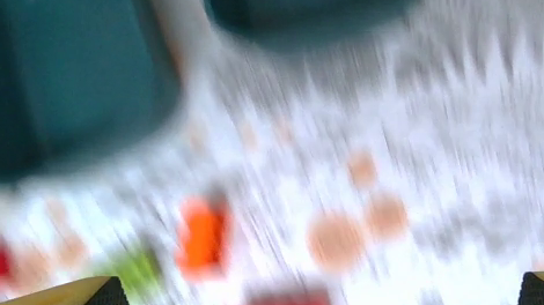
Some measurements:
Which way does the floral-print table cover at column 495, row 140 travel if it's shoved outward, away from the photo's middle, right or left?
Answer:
right
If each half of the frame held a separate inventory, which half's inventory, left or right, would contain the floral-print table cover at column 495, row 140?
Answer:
right
